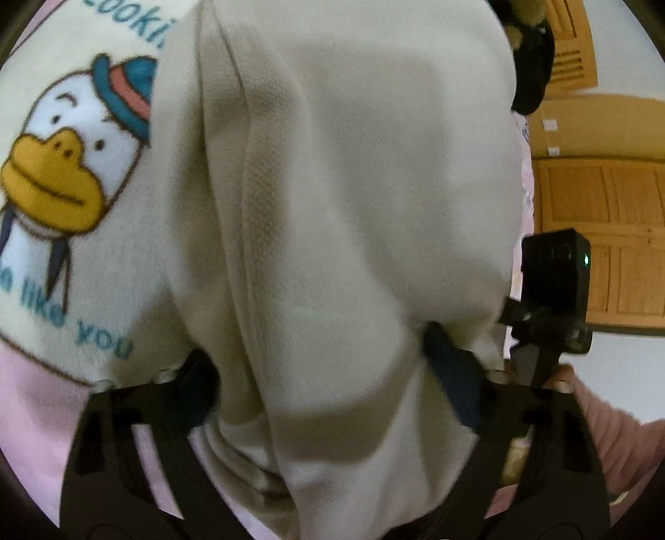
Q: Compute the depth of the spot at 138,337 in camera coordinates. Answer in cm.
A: Approx. 6.7 cm.
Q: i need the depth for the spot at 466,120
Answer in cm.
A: Approx. 8.8 cm.
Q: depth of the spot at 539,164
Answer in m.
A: Approx. 1.156 m.
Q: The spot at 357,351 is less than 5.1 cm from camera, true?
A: No.
